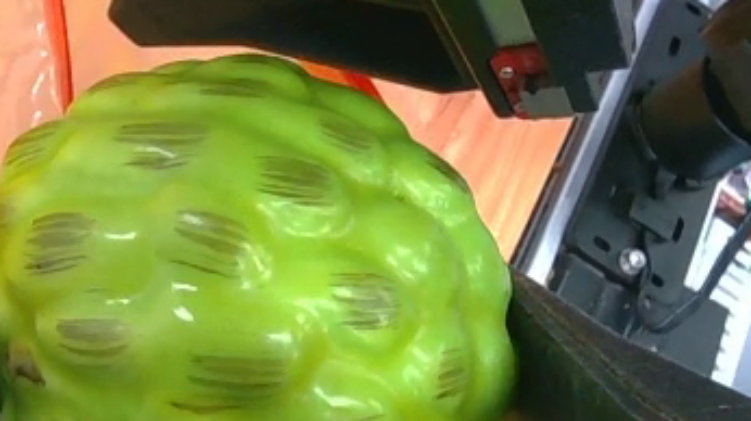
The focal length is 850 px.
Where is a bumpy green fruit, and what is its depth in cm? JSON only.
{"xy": [242, 296], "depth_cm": 9.1}
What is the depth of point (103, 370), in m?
0.091
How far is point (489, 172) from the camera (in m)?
0.456
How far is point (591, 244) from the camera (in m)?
0.447
